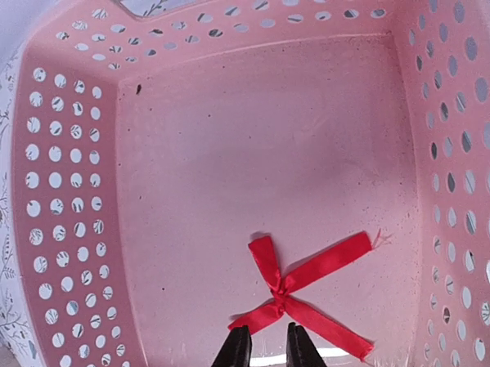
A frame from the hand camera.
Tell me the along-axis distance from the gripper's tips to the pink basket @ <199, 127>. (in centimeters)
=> 10.0 centimeters
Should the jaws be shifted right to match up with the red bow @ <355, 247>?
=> yes
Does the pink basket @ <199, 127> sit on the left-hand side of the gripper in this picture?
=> yes
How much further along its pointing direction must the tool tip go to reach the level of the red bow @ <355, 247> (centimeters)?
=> 5.4 centimeters
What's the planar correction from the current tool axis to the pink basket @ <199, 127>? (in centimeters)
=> left 3.9 centimeters, up 5.5 centimeters
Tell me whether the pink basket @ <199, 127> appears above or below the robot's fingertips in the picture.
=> above
